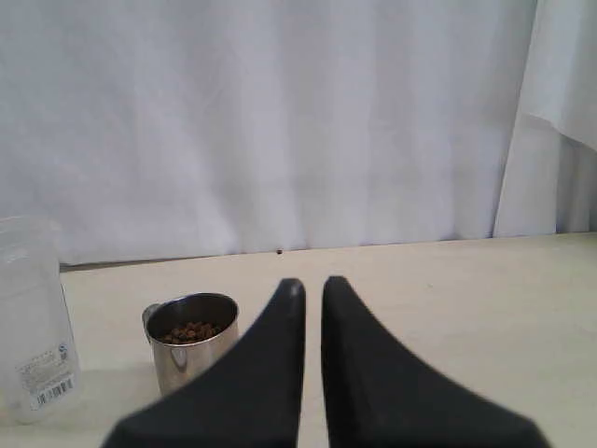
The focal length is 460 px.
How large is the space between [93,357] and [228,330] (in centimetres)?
19.5

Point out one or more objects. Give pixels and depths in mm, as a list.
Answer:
- container [33,317]: 391 mm
- mug [191,349]: 382 mm

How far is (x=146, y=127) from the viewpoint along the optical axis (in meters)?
0.649

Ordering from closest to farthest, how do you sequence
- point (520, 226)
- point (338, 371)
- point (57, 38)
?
point (338, 371)
point (57, 38)
point (520, 226)

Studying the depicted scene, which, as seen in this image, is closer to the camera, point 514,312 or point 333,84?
point 514,312

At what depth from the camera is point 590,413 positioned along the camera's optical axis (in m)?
0.396

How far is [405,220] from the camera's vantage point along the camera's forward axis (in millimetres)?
735

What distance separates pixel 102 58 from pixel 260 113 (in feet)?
0.721

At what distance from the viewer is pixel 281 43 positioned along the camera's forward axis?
0.625 meters

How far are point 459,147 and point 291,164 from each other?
0.257 m

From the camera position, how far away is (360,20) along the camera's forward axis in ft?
2.046

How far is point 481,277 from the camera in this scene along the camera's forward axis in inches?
24.67

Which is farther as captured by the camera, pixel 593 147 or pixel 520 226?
pixel 520 226

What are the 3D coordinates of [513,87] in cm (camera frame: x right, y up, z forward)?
(31.6, 17.4, 67.9)

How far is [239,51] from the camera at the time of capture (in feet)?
2.049

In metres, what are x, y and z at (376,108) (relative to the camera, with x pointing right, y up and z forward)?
(0.114, 0.142, 0.668)

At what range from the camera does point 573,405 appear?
15.96 inches

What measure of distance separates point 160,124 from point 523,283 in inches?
21.07
